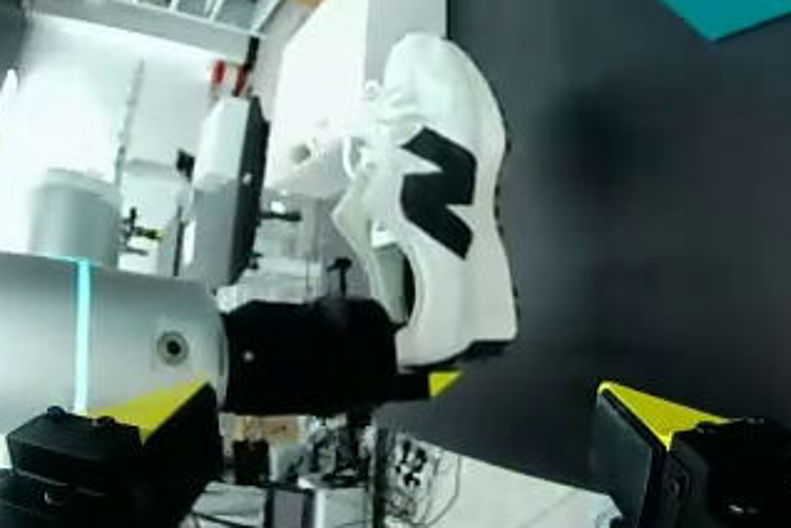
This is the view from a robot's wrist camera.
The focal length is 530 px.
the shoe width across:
13 cm
